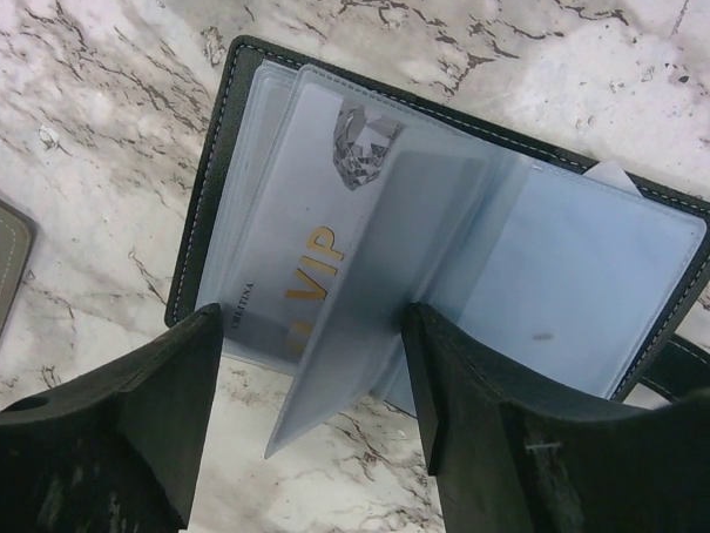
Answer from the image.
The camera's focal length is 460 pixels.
Please tell me the depth of the black card holder at x=249, y=52 as seen from the camera. [millimeters]
=> 139 millimetres.
Does the hand's line of travel pass the black card holder at x=249, y=52 at a distance of 40 millimetres or less?
=> No.
